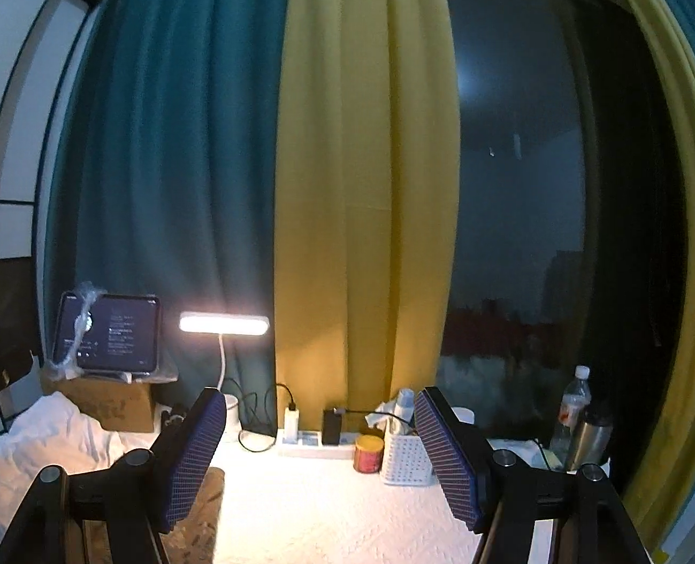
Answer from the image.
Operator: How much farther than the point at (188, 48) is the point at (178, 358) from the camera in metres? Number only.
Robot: 0.160
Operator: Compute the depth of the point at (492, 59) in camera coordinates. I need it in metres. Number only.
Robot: 0.694
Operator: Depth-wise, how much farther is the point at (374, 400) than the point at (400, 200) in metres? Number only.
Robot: 0.105
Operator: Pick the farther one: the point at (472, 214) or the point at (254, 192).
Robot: point at (472, 214)
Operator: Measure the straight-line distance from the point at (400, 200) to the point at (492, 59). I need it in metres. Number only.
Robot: 0.584
